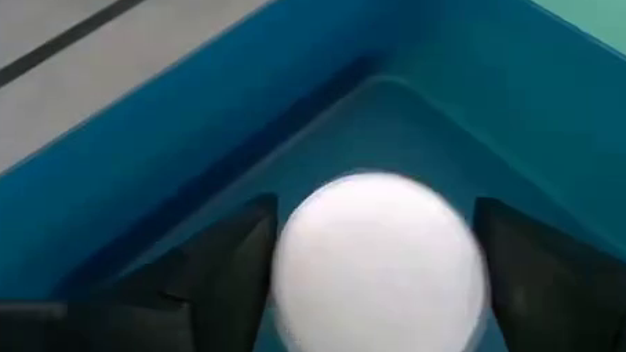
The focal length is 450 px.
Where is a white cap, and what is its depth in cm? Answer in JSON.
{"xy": [379, 289], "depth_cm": 9.1}
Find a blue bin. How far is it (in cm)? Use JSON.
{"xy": [401, 69], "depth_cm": 20.8}
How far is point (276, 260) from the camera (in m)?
0.097
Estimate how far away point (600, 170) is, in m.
0.161
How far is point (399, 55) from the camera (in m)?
0.204
